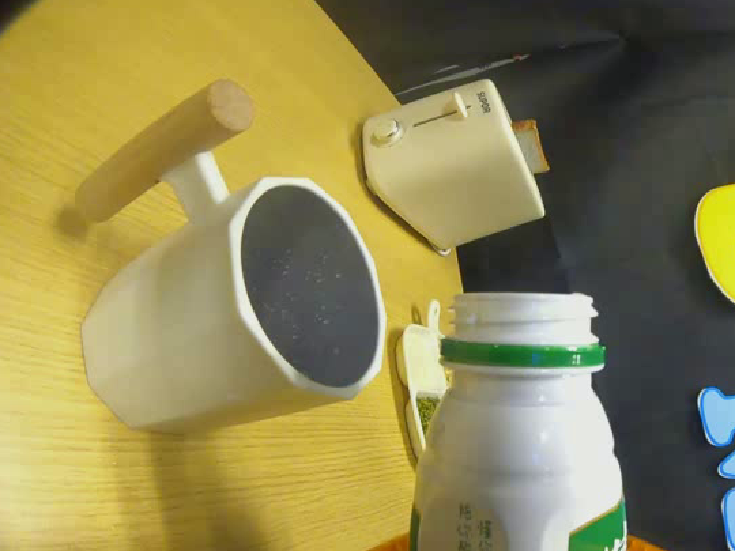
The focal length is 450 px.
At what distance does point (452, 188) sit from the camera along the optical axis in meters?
0.458

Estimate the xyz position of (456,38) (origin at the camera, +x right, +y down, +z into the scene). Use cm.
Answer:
(12.3, -56.4, 78.8)

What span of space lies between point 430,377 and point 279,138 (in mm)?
304

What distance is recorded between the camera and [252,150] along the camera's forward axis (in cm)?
32.5

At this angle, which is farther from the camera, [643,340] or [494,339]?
[643,340]

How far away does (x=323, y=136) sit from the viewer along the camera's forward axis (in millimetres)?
453

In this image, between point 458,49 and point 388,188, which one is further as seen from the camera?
point 458,49

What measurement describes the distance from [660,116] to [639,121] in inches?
1.92

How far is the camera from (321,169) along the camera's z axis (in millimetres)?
427

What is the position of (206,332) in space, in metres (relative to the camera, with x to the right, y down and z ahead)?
(-0.049, 0.017, 0.128)

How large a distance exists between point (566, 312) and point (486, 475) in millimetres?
44

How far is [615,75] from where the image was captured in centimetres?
75.9

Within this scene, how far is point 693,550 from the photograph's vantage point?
0.408m

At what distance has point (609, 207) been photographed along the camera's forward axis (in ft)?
2.200

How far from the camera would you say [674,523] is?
0.443m

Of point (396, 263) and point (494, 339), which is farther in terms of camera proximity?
point (396, 263)

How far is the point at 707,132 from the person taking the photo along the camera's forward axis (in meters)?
0.624

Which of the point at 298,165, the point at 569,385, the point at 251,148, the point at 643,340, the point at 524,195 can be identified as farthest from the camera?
the point at 643,340

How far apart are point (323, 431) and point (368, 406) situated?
0.071 meters

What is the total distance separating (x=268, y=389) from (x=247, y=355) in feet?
0.051

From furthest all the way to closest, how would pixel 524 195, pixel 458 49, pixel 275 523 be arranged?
1. pixel 458 49
2. pixel 524 195
3. pixel 275 523

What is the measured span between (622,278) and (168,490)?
26.67 inches

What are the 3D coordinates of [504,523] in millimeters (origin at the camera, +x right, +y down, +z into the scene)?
(25, 57, 74)
